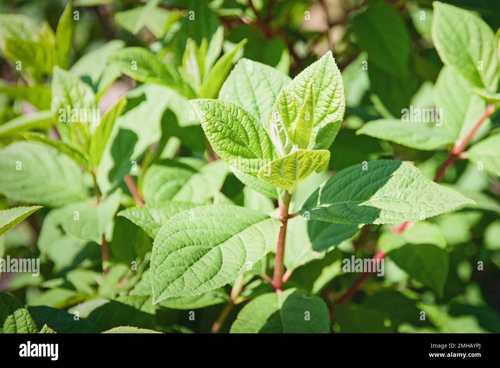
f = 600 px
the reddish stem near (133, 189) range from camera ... 0.37 meters.
